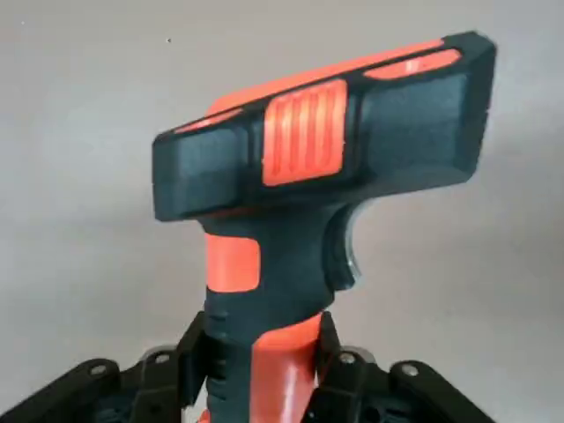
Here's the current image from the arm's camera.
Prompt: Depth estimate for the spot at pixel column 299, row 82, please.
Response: about 9.6 cm

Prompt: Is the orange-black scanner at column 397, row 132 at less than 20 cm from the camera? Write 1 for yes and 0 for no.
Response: 1

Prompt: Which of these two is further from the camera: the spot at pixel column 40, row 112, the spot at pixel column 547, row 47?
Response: the spot at pixel column 40, row 112

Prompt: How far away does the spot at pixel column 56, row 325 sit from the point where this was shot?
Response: about 46.1 cm

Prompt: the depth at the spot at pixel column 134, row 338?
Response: about 44.9 cm

